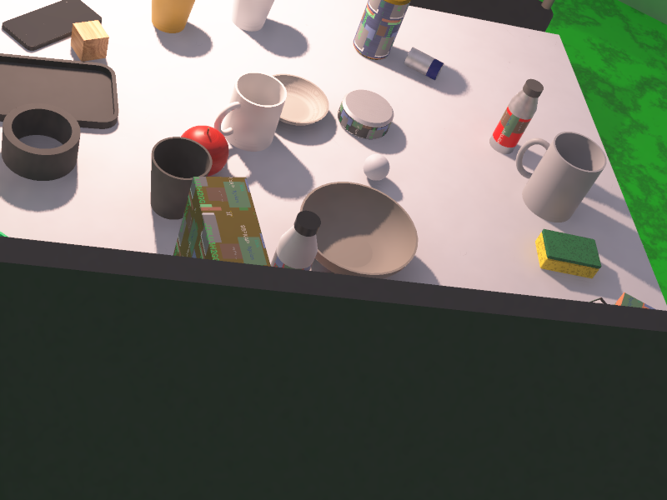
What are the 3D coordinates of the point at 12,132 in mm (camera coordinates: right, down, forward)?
(-414, -151, 1252)

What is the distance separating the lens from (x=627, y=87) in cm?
342.9

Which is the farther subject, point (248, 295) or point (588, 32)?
point (588, 32)

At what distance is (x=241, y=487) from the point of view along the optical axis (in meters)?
0.818

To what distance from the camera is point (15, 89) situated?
53.92 inches

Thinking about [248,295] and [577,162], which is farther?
[577,162]

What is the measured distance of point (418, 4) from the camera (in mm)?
2521

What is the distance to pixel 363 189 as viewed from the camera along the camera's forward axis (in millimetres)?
1376

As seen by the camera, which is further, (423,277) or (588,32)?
(588,32)

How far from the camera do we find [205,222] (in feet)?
2.893

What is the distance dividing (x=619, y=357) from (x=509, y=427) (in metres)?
0.115

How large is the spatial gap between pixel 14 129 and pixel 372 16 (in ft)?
2.051

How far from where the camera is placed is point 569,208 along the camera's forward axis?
1.503m

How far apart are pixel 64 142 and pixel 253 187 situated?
0.868 feet

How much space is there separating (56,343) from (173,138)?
2.180 ft

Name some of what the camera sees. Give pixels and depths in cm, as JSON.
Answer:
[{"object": "mug", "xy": [559, 177], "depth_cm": 146.1}, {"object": "cup", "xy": [178, 164], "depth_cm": 130.2}]

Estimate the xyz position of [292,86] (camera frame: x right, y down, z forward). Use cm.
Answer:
(-6.5, -25.9, 153.7)

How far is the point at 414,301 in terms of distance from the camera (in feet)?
2.128
